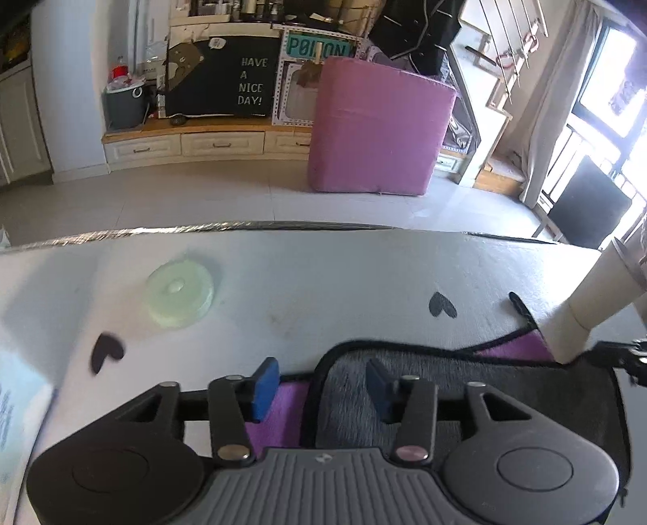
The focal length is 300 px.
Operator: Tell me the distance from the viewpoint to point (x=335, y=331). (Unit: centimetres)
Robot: 20.4 cm.
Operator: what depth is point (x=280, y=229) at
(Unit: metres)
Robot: 0.254 m.
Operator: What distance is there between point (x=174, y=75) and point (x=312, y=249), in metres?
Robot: 1.631 m.
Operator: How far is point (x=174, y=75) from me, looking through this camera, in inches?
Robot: 44.8 in.
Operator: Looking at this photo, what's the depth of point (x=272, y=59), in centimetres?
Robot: 118.6 cm.
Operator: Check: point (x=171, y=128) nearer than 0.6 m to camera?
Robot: No.
